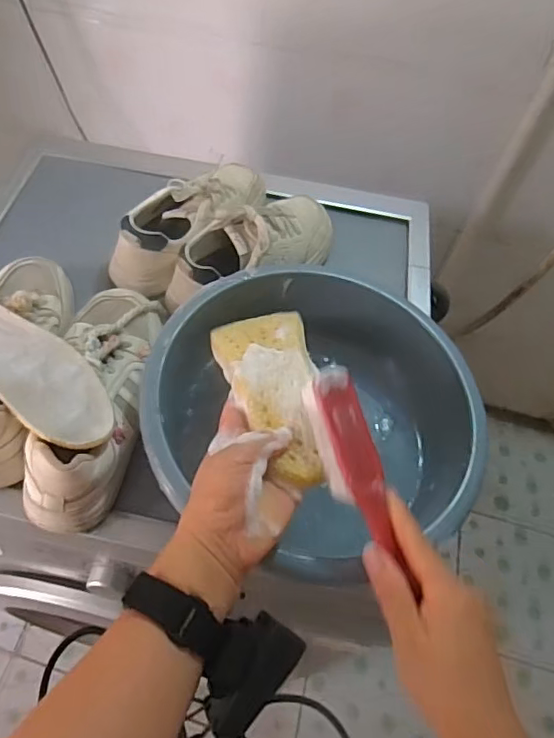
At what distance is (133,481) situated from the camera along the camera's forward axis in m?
0.545

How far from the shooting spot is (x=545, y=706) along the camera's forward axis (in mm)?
1329

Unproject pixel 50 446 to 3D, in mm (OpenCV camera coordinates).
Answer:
(-184, 62, 448)

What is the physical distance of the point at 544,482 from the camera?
1.590 m

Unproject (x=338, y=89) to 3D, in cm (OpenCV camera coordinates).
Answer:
(11.2, -51.4, 99.7)

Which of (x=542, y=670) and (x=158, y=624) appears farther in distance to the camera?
(x=542, y=670)

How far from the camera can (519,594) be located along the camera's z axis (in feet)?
4.757

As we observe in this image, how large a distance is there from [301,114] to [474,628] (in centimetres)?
93.7

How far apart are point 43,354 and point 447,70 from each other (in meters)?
0.824

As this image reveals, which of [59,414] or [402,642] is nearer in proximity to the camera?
[402,642]

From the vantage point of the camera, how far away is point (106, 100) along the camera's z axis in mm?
1081

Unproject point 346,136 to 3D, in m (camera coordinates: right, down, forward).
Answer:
(0.134, -0.452, 1.063)

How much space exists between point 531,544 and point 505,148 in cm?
100.8

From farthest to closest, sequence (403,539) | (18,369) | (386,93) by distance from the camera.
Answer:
(386,93), (18,369), (403,539)

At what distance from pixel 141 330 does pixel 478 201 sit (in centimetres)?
77.1

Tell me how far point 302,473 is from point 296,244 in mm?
345

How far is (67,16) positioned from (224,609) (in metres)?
1.099

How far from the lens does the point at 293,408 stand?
436 millimetres

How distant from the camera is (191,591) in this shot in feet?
1.181

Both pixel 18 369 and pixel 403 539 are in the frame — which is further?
pixel 18 369

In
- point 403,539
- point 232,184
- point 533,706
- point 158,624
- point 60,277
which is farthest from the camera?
point 533,706

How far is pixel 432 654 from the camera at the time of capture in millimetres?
360

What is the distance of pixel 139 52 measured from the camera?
3.327 ft
